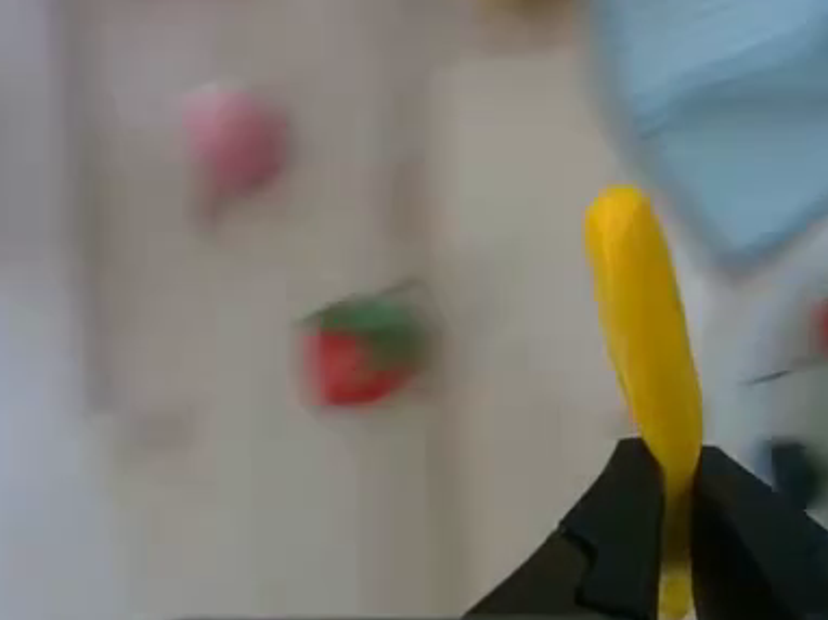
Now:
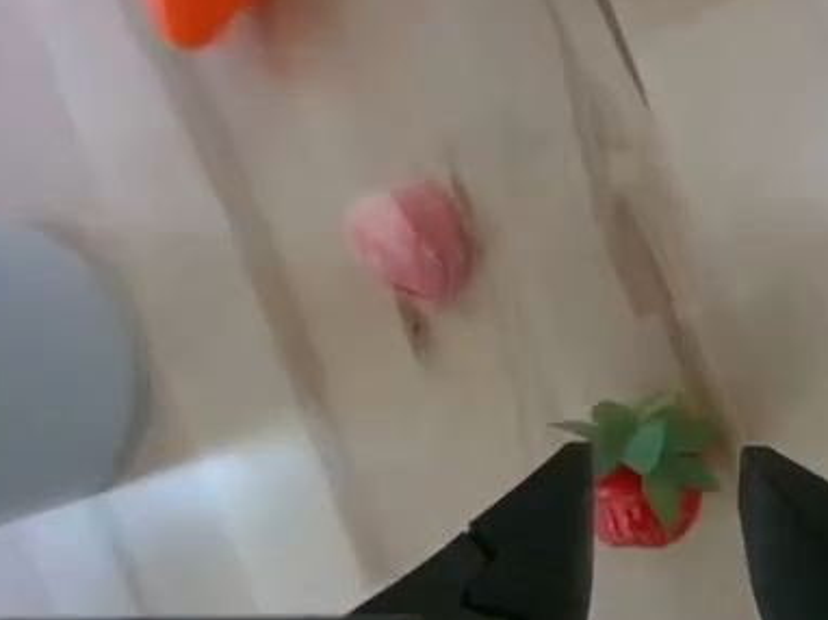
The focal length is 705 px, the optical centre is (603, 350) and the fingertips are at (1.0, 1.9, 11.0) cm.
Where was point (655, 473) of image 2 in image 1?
[375, 342]
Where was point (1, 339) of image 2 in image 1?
out of view
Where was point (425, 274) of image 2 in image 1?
[233, 165]
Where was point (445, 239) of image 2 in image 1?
[258, 144]
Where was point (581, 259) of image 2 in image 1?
[367, 194]
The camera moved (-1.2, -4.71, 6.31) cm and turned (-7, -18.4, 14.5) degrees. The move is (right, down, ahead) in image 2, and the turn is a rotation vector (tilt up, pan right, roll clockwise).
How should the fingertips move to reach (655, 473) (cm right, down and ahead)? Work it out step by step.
In image 1: (375, 342)
Lens distortion: small
With the camera's turn undone = (375, 342) rotated by (7, 18.4, -14.5) degrees = (601, 285)
Parallax in y = 285 − 473 = -188 px
Pixels from centre = 285 − 350 = -65 px
Depth = (focal length × move down − pixels from centre × move ahead) ÷ parallax = (705 × (-4.71) − (-65) × 6.31) ÷ (-188) = (-3320.55 − (-410.15)) ÷ (-188) = -2910.4 ÷ (-188) = 15.5 cm
Right of the camera = (x − centre x) × depth ÷ focal length = (655 − 603) × 15.5 ÷ 705 = 1.1 cm
Down from the camera = (y − centre y) × depth ÷ focal length = (473 − 350) × 15.5 ÷ 705 = 2.7 cm
From the fingertips = (right, down, depth) − fingertips = (1.1, 2.7, 15.5) − (1.0, 1.9, 11.0) = (0.1, 0.8, 4.5) cm
Between the fingers? no
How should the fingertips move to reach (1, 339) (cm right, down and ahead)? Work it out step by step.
In image 1: out of view, so can't triangulate
Depth ≈ 19.1 cm
Right of the camera ≈ -16.6 cm
Down from the camera ≈ -0.3 cm
From the fingertips = (right, down, depth) − fingertips = (-16.6, -0.3, 19.1) − (1.0, 1.9, 11.0) = (-17.6, -2.2, 8.1) cm
Between the fingers? no
